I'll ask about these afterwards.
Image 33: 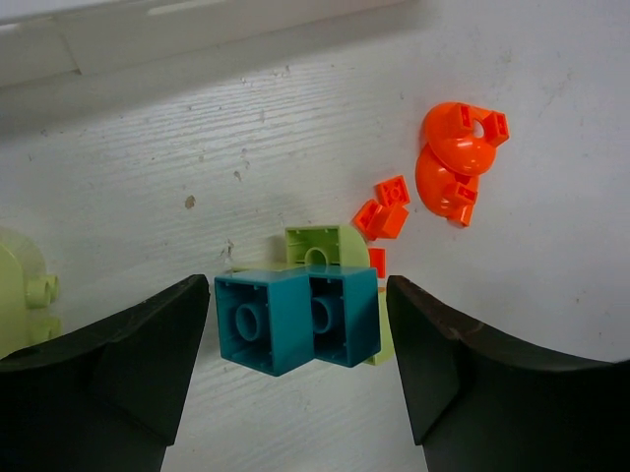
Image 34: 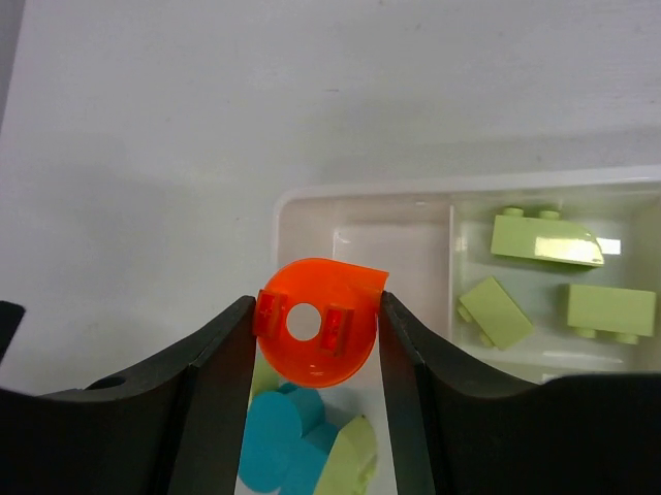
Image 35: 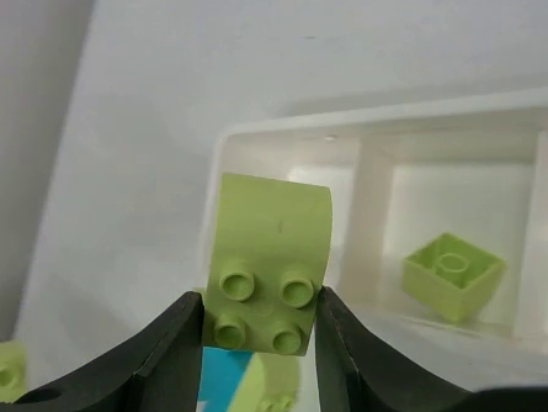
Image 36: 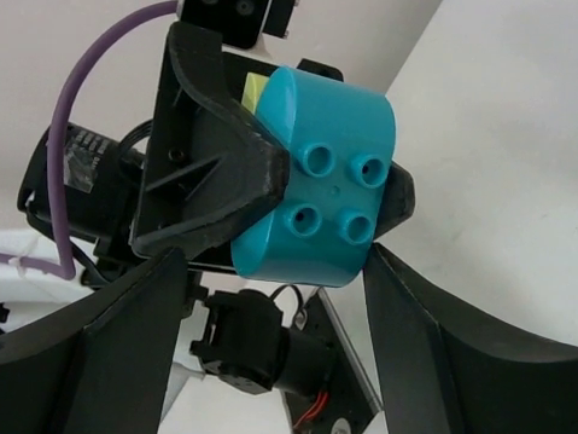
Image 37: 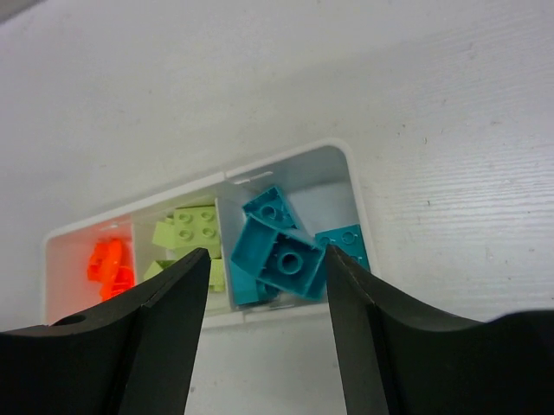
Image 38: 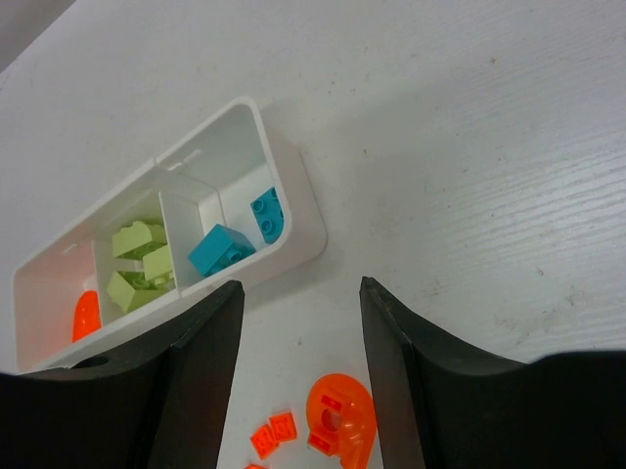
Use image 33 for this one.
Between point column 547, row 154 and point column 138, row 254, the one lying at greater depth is point column 547, row 154.
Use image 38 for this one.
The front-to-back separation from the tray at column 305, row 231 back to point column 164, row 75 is fifteen centimetres.
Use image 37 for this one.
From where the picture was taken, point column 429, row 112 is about twenty-four centimetres away.
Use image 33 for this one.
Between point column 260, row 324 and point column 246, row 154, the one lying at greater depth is point column 246, row 154.
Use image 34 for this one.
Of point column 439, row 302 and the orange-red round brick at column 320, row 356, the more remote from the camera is point column 439, row 302.
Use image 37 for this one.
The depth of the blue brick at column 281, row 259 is twenty-three centimetres.
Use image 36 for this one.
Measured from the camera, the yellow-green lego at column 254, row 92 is sixteen centimetres away.
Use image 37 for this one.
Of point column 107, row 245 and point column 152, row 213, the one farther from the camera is point column 107, row 245.
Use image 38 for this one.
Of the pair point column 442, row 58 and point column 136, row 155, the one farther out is point column 136, row 155.
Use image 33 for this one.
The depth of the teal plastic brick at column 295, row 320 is thirteen centimetres.
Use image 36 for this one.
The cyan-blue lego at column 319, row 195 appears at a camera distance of thirteen centimetres.
